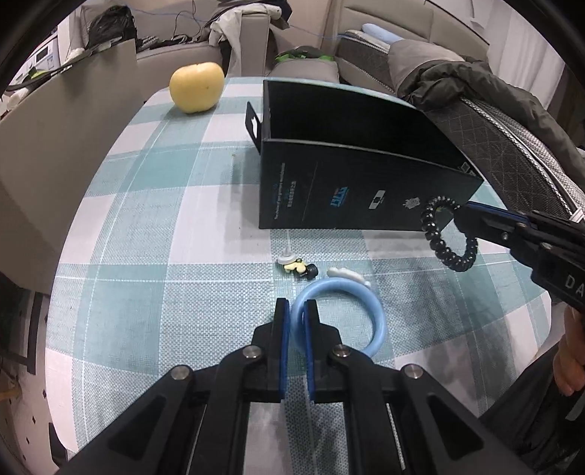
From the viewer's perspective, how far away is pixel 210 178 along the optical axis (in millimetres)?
189

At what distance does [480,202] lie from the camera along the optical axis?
0.251 metres

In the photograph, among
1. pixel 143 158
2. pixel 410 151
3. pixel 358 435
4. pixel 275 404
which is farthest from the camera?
pixel 410 151

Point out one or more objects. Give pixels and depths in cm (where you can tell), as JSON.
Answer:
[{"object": "pale blue ring", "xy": [376, 314]}, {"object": "white charm", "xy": [346, 273], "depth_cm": 15.0}]

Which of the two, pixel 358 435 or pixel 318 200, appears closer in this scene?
pixel 358 435

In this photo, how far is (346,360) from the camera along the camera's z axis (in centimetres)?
7.0

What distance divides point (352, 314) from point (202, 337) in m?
0.092

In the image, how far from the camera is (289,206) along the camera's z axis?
5.80 inches

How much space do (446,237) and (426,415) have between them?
0.640 feet

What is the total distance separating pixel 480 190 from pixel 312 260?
321mm

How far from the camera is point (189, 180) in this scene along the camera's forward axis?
0.185 m

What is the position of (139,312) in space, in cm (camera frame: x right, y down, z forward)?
(-9.6, 4.5, 11.5)

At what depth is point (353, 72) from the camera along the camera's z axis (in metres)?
1.140

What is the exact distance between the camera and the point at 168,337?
0.111 metres

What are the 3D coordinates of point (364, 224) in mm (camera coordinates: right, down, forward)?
(55, -11, 172)

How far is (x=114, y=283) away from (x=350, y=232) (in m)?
0.180

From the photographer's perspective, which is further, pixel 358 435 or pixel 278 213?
pixel 278 213

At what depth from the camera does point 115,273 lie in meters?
0.126
